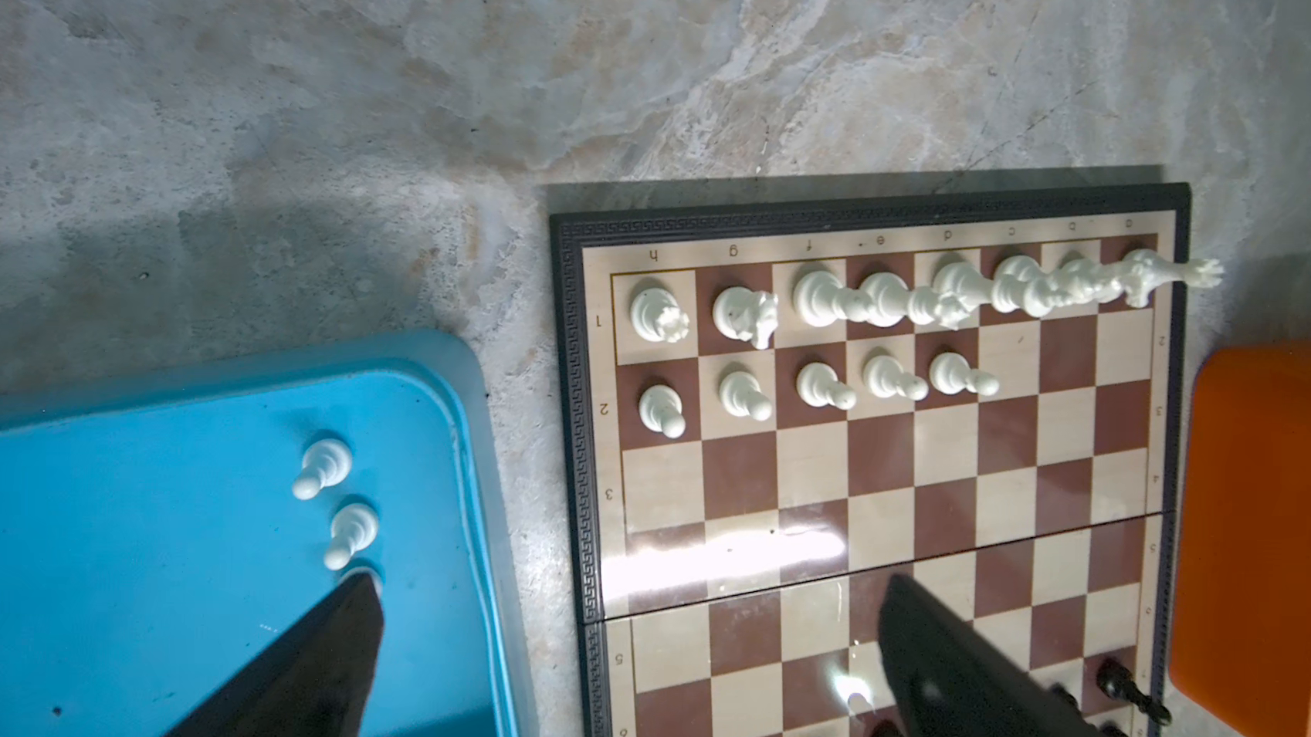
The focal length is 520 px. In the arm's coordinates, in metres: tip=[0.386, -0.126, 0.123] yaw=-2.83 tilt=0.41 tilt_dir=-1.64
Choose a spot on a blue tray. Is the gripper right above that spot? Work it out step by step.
Blue tray: pixel (99, 546)
Where the gripper would land: (580, 423)
Offset right in the picture ≈ -0.165 m
Offset up in the picture ≈ -0.034 m
Picture right, in the arm's axes = (cos(yaw), sin(yaw)) = (cos(-2.83), sin(-2.83)) = (-0.952, -0.307)
Picture up, in the arm's axes = (-sin(yaw), cos(yaw)) = (0.307, -0.952)
Move = offset right * picture right + offset up * picture up = -0.165 * (-0.952, -0.307) + (-0.034) * (0.307, -0.952) = (0.147, 0.083) m
Goal = tip + move = (0.386, -0.126) + (0.147, 0.083) = (0.533, -0.043) m
Length of the move = sqrt(0.147^2 + 0.083^2) = 0.169 m
Lined up (within 0.02 m)? 0.169 >= 0.02, so no
